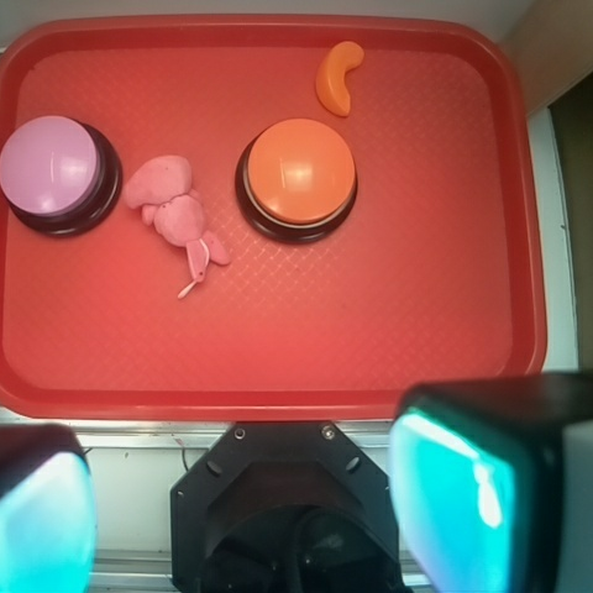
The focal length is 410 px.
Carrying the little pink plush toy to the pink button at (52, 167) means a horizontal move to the left in the frame.
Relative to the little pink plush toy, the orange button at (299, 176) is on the right in the image.
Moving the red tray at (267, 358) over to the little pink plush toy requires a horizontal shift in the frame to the left.
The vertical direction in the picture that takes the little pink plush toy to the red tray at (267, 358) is down.
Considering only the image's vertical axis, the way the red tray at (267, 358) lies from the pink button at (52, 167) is down.
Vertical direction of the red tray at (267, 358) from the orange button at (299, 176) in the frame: down
